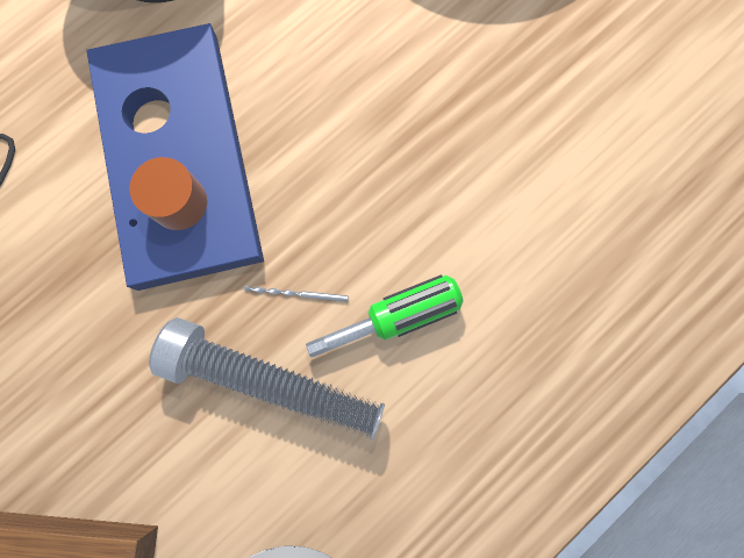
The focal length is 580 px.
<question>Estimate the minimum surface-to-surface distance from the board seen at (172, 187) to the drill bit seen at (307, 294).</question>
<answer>Roughly 1.1cm</answer>
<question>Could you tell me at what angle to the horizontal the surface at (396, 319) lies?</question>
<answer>Roughly 9°</answer>
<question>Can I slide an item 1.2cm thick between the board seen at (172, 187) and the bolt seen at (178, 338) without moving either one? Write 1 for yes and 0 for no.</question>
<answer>1</answer>
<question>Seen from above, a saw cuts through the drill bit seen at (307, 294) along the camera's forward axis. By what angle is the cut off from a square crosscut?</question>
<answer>Roughly 6°</answer>
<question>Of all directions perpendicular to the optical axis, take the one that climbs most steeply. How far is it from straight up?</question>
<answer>Roughly 81°</answer>
